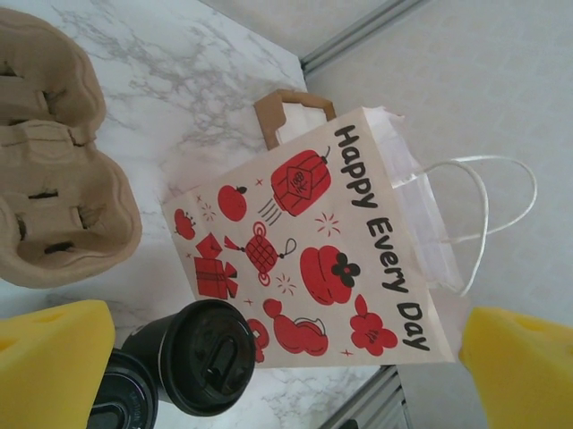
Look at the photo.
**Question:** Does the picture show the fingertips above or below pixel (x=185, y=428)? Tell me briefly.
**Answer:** In the picture, the fingertips are above pixel (x=185, y=428).

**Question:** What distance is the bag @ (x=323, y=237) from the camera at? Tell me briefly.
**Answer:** Looks like 29.8cm.

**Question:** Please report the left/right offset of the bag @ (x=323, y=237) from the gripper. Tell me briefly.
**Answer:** About 2.8cm right, I think.

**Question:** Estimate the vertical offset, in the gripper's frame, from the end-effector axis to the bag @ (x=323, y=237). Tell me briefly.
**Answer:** The gripper should go 9.2cm down.

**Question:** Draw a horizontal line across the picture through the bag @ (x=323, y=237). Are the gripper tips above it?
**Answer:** No.

